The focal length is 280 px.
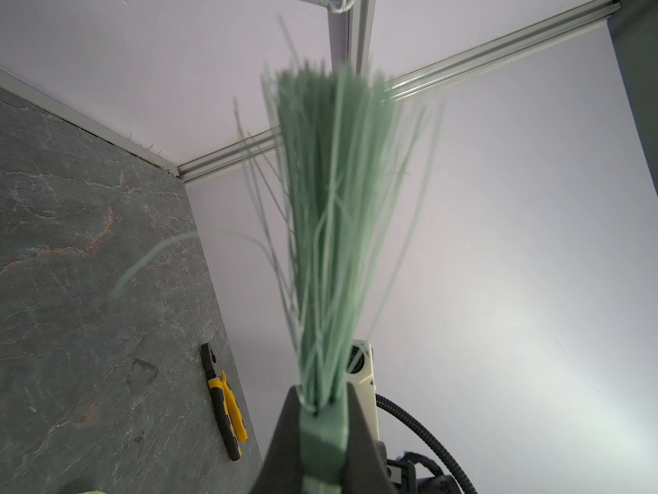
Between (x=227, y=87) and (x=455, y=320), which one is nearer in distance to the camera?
(x=227, y=87)

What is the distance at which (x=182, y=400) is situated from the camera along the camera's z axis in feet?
1.211

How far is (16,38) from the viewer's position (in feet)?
0.821

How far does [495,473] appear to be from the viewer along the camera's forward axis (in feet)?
2.045

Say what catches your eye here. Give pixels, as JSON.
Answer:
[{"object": "brush", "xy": [325, 214]}]

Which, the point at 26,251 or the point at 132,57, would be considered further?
the point at 132,57

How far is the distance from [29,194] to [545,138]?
0.852m

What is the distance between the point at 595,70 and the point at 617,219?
0.983ft

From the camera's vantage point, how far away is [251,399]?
612 millimetres

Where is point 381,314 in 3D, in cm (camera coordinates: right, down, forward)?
(11.3, 13.8, 62.0)

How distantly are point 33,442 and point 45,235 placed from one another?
16.4 centimetres

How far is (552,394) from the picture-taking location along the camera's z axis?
619 millimetres

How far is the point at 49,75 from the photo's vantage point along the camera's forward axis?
29.5cm

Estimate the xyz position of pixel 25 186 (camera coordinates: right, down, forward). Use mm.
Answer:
(-286, -54, 245)

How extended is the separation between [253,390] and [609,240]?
2.683 feet

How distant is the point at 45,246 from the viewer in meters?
0.247

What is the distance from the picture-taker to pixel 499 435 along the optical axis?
62.3 centimetres

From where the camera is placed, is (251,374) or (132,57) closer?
(132,57)
